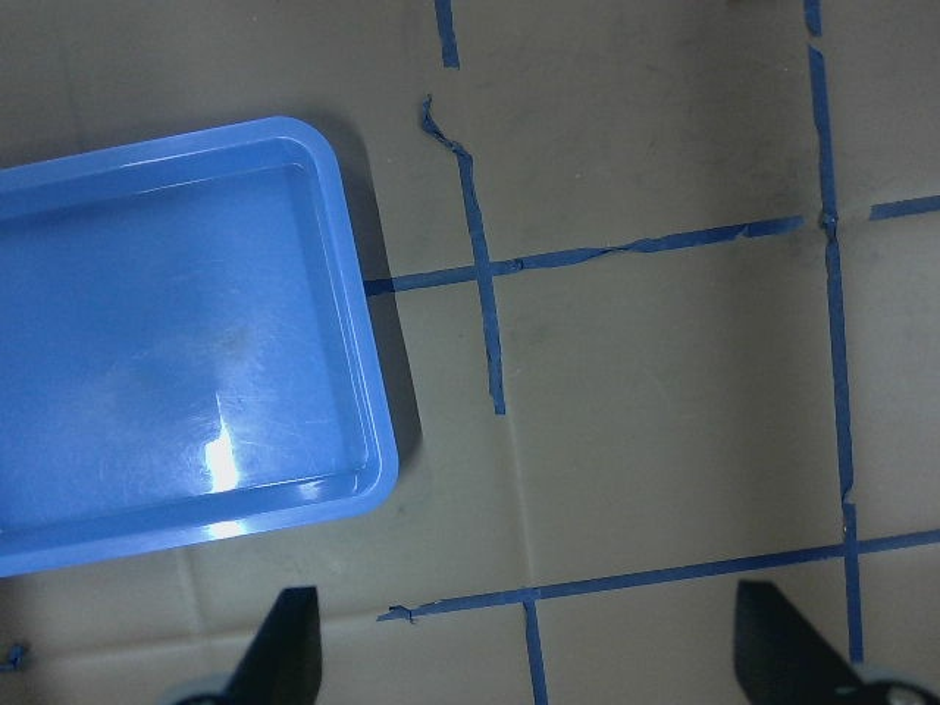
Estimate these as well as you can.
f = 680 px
from the fingertips, is the blue tray located at [194, 397] under 50 centimetres away
Answer yes or no.
yes

